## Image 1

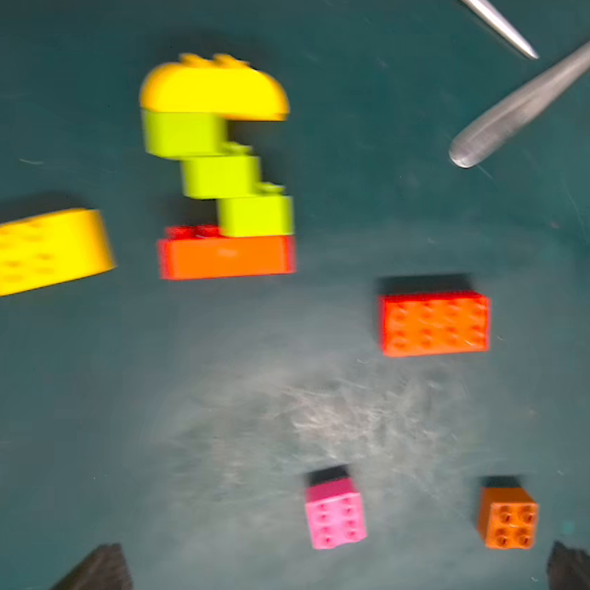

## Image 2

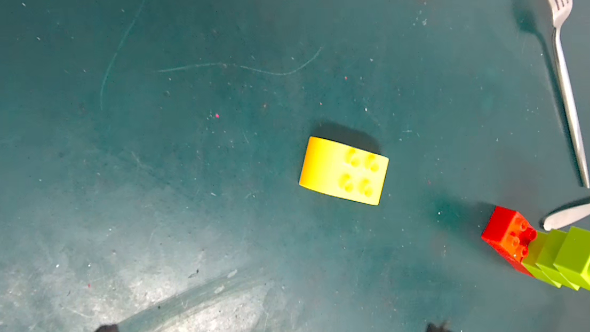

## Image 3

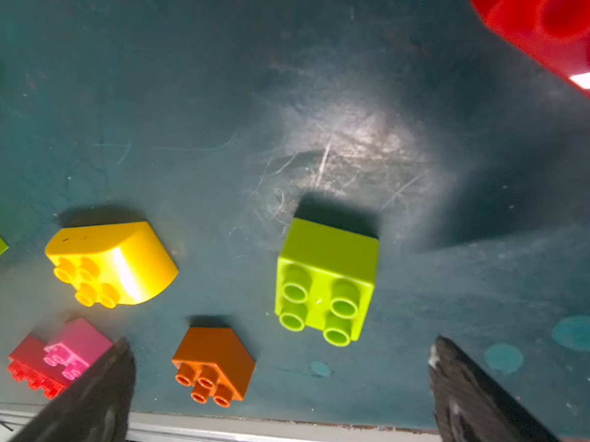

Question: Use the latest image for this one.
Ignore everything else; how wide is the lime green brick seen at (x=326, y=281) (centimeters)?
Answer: 3.1 centimeters

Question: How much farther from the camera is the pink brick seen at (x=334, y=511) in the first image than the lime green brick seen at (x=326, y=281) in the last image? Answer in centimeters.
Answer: 19.6 centimeters

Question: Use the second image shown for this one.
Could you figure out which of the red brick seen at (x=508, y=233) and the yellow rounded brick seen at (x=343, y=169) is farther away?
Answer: The red brick

